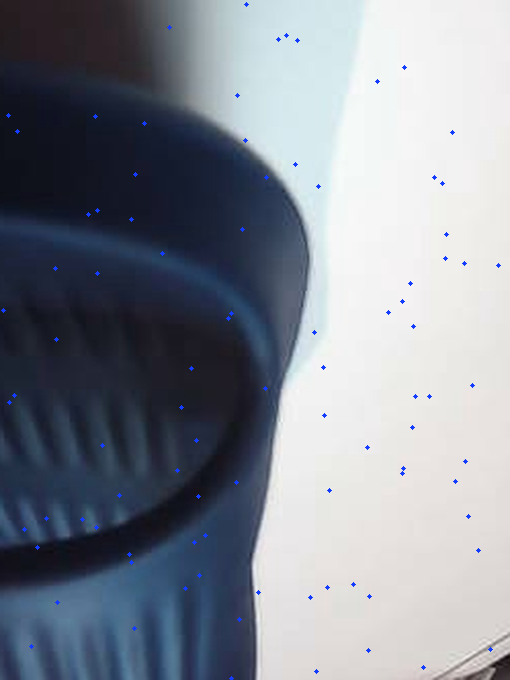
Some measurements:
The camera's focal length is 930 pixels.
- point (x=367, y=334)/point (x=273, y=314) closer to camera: point (x=273, y=314)
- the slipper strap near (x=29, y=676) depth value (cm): 10.4
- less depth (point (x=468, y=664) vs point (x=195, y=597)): point (x=195, y=597)
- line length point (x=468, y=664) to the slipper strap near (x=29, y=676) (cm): 41.8
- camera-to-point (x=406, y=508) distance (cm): 32.4
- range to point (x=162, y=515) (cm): 10.0
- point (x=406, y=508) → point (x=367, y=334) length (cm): 11.0
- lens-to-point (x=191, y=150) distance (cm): 9.2
